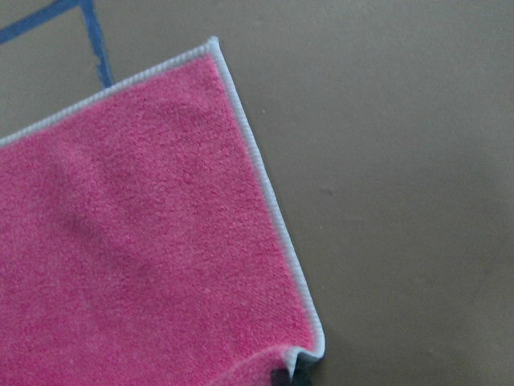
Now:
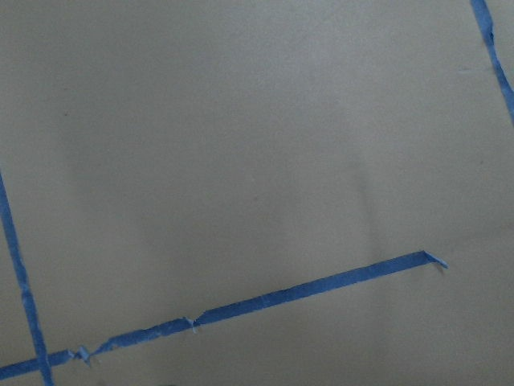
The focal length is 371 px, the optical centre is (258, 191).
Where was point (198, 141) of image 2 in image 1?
out of view
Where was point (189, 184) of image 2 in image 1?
out of view
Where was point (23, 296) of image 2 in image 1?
out of view
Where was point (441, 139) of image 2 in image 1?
out of view
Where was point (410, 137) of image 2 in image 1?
out of view
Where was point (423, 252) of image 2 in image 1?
out of view
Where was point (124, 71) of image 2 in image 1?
out of view
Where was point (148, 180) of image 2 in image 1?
out of view
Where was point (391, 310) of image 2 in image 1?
out of view
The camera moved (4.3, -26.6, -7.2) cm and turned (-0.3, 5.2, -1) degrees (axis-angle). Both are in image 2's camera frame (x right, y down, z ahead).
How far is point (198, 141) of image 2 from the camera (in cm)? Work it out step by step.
In image 1: out of view, so can't triangulate
Estimated depth ≈ 29.2 cm
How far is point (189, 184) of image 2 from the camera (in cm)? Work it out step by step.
In image 1: out of view, so can't triangulate
Estimated depth ≈ 29.1 cm
